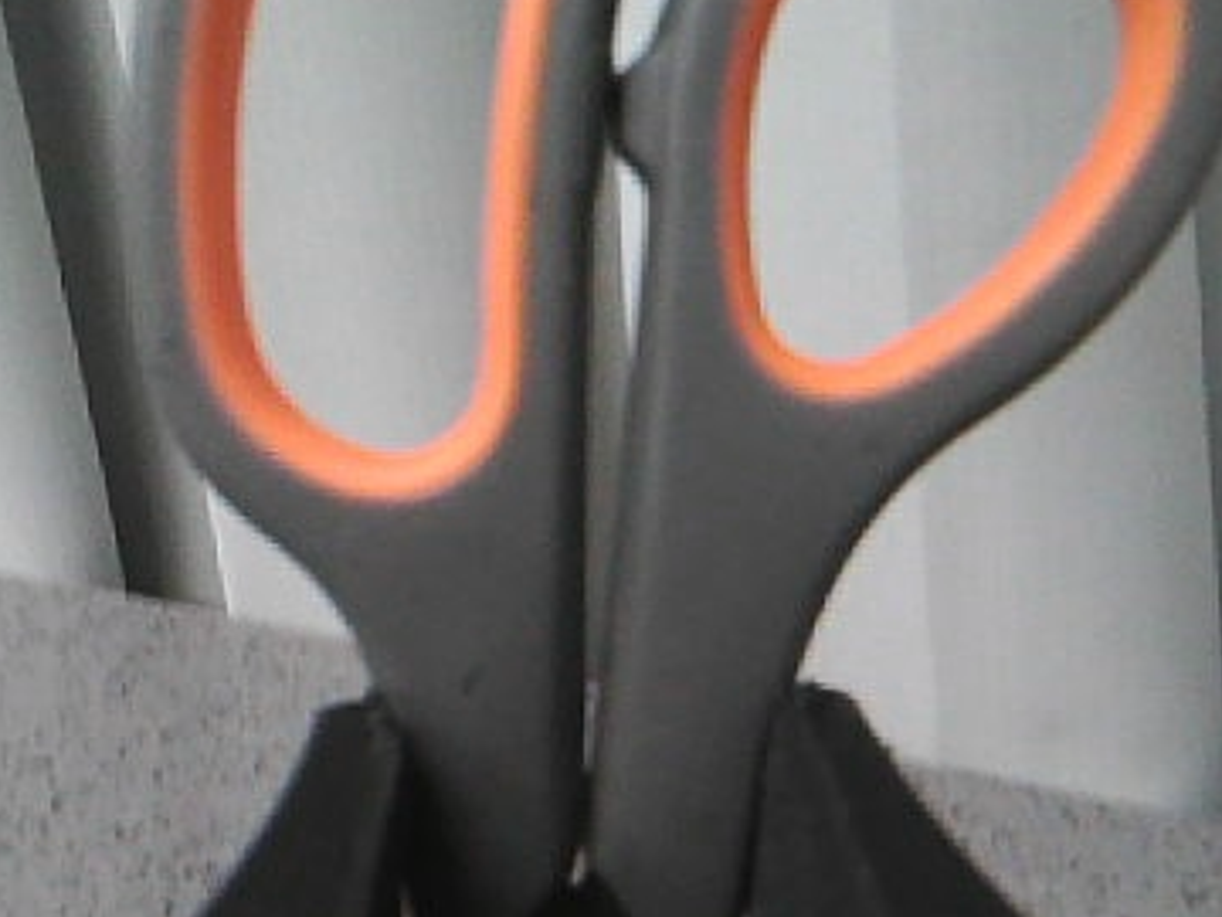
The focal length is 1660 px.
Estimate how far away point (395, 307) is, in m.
0.391
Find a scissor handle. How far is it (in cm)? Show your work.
Position in the image: (446, 545)
Opposite edges: (154, 267), (583, 305)
Apparent size = sqrt((583 - 154)**2 + (305 - 267)**2) = 431 px
Real size ~ 2.9 cm
Depth = focal length * real size / apparent size = 1660 * 2.9 / 431 = 11.2 cm
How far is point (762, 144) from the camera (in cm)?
32.8
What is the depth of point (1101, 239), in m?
0.113
